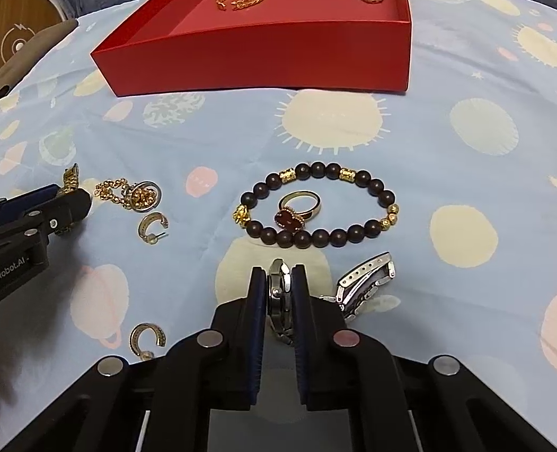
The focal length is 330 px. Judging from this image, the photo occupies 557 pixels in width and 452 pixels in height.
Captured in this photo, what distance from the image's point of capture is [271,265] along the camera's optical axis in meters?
0.144

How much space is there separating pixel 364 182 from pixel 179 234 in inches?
3.79

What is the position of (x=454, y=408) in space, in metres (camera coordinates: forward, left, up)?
(0.055, -0.037, -0.041)

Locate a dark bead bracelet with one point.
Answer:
[314,205]

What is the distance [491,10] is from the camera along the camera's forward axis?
22.4cm

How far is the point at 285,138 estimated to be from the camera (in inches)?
7.12

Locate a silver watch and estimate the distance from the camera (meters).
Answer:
(364,283), 0.126 meters

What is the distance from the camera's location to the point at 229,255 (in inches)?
5.96

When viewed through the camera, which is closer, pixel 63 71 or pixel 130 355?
pixel 130 355

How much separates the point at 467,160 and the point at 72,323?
0.230 metres

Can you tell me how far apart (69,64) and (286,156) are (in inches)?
14.00

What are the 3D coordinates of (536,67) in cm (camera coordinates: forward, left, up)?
(17.5, -20.7, 11.9)

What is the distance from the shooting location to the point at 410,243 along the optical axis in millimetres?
138

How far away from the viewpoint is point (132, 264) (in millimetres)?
158

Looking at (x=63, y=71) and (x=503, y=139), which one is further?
(x=63, y=71)

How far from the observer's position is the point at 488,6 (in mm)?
229

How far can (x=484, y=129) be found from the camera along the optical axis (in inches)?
6.26

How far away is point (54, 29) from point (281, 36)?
0.541m
